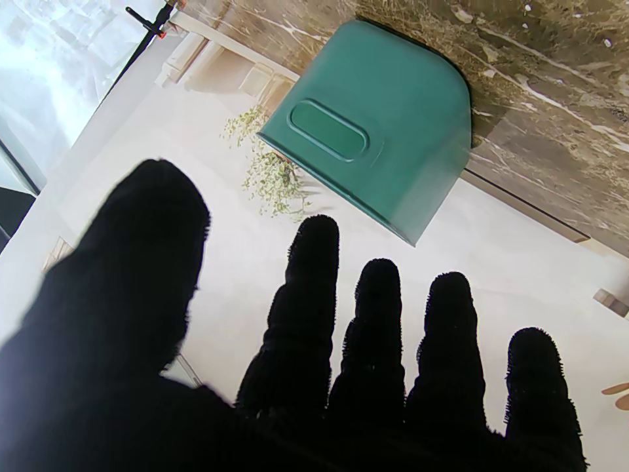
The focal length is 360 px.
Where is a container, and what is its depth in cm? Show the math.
Position in the image: (379, 132)
Edges: (334, 191), (434, 49)
Size in pixels = sqrt((434 - 334)**2 + (191 - 49)**2) = 174 px
Real size ~ 14.8 cm
Depth = focal length * real size / size in pixels = 360 * 14.8 / 174 = 30.6 cm
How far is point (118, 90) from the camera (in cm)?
104.1
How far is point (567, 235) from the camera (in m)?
0.543
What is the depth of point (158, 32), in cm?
103.5
